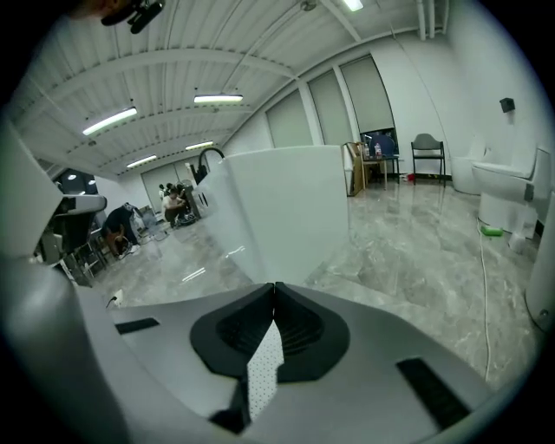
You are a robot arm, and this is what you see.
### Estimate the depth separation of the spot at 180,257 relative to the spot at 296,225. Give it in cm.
66.6 cm

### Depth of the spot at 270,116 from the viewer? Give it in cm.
359.9 cm

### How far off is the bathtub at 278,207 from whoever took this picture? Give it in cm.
43.1 cm

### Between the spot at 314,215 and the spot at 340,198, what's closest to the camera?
The spot at 314,215

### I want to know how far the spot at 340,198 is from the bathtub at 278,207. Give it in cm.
47.8 cm

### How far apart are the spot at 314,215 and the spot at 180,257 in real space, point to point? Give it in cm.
138.0 cm

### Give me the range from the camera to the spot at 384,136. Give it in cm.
165.9 cm

